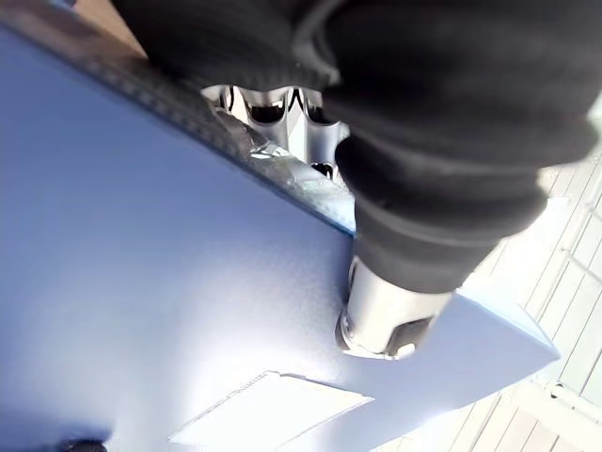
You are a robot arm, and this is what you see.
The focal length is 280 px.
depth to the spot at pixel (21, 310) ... 9.7 centimetres
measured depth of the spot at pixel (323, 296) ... 10.9 centimetres
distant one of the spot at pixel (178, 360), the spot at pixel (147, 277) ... the spot at pixel (178, 360)
